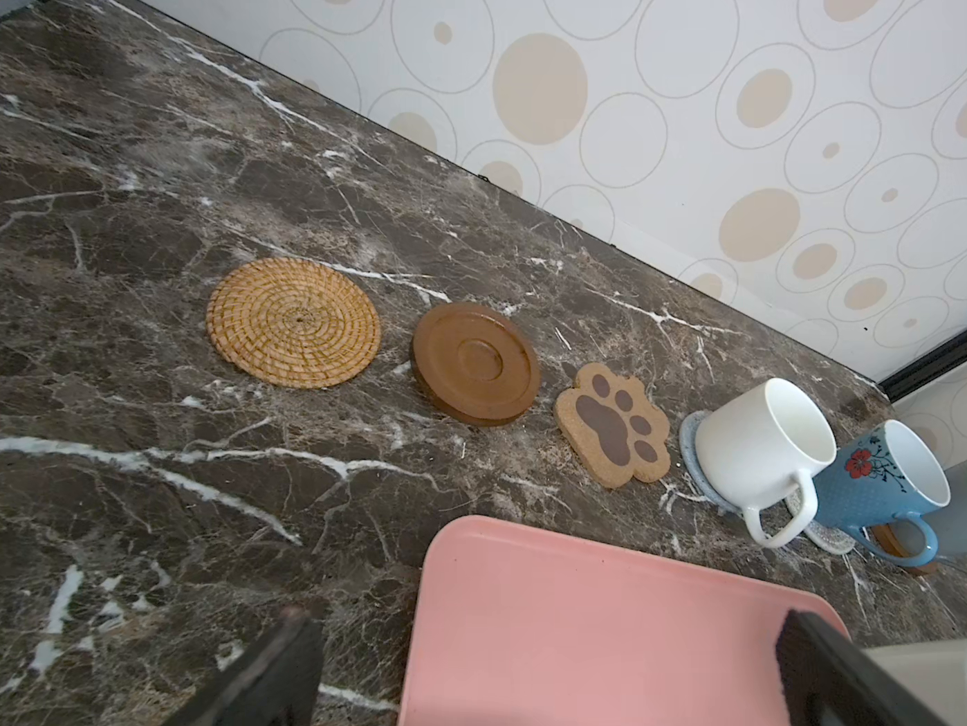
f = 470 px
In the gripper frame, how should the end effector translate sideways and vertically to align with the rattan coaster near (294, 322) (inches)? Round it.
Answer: left 7, then down 1
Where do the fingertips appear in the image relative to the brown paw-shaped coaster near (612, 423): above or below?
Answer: below
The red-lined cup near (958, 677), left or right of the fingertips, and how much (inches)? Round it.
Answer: right 8
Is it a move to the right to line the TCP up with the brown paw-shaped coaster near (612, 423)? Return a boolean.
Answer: true
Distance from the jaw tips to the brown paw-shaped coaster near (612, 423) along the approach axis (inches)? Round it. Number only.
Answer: 12
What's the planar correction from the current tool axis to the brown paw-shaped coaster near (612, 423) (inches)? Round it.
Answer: right 2, then down 5
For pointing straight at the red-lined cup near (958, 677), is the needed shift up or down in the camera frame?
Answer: down
